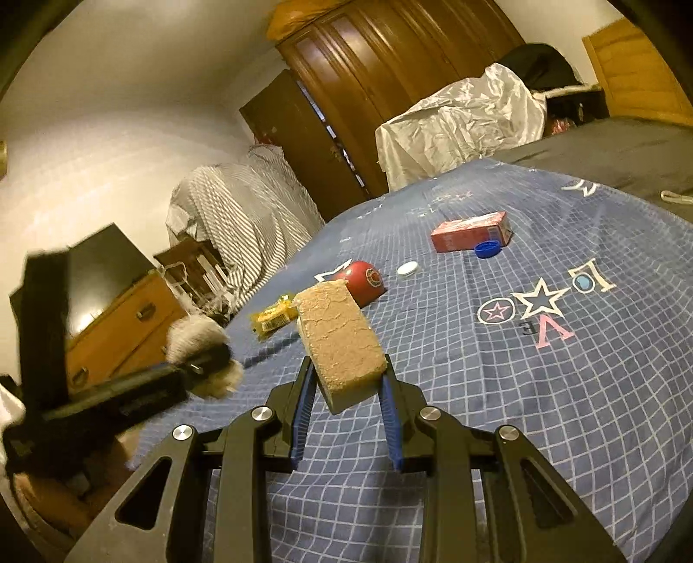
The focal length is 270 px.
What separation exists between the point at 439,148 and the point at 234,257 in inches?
54.77

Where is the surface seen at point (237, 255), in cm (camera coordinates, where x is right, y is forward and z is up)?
(-64.9, 149.8, 23.8)

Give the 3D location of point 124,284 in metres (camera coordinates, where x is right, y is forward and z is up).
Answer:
(-1.146, 1.020, 0.057)

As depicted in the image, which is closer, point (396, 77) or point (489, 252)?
point (489, 252)

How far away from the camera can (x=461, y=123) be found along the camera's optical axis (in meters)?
1.179

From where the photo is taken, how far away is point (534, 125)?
93.4 centimetres

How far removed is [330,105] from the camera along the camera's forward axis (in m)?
1.790

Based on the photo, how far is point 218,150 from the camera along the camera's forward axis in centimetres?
207.4

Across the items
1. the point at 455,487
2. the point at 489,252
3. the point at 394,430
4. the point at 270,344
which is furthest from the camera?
the point at 270,344

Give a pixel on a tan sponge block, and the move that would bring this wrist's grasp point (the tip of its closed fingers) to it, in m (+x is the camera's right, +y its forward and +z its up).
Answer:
(340,342), offset (-0.003, -0.020, 0.017)

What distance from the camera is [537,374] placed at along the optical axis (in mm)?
141

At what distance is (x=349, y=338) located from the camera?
110 millimetres

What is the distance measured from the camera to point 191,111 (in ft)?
6.055

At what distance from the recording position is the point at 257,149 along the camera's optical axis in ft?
7.808

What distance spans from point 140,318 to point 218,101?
276.3 centimetres

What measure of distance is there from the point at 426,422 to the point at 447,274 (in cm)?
29.3

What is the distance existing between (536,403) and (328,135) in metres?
2.676

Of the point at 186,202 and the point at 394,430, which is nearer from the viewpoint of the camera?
the point at 394,430
